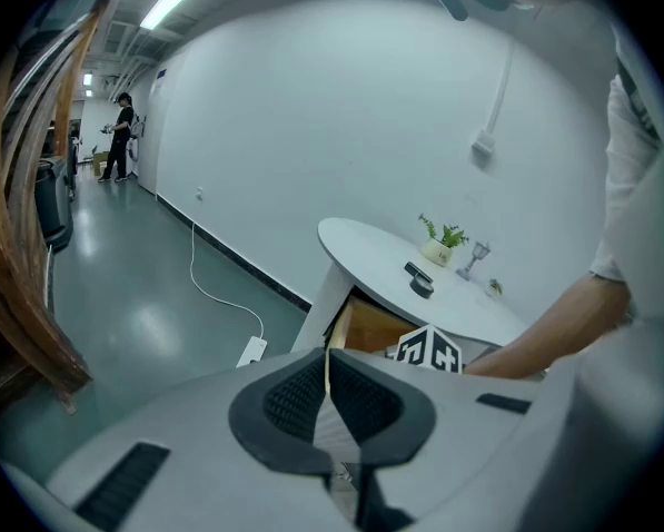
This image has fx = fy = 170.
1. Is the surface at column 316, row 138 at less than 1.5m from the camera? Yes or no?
Yes.
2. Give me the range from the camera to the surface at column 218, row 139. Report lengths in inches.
38.3in.
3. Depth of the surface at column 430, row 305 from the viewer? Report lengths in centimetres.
29.2cm.
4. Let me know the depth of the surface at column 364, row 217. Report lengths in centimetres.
83.0cm.
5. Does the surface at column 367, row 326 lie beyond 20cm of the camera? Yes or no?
Yes.
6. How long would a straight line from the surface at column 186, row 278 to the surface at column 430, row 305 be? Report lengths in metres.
1.386m.
